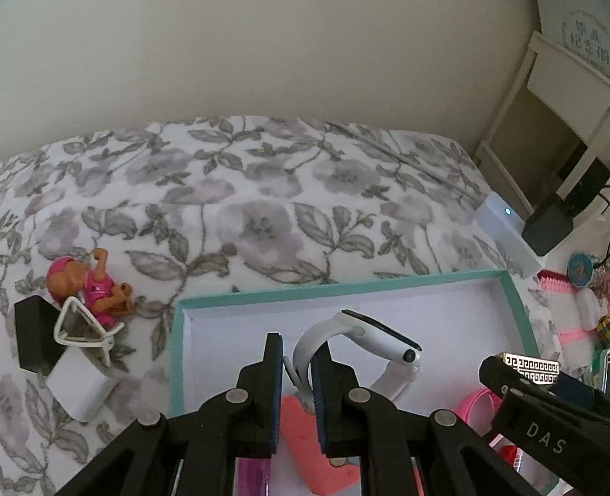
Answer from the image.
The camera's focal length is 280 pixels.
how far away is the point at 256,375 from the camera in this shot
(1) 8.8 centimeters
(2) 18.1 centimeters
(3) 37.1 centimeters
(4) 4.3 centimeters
1

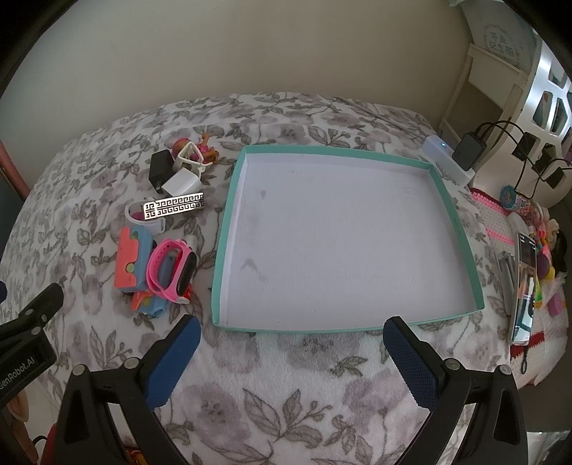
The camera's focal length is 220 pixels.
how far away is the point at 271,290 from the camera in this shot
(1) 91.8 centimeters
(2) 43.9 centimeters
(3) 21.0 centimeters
3

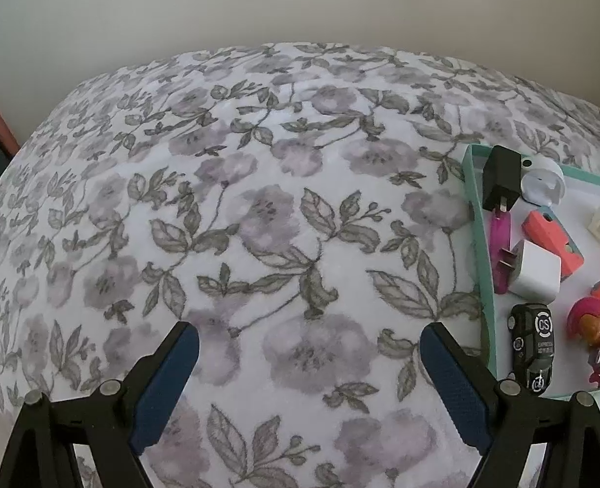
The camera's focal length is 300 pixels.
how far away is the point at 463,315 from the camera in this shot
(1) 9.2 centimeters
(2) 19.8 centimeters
2

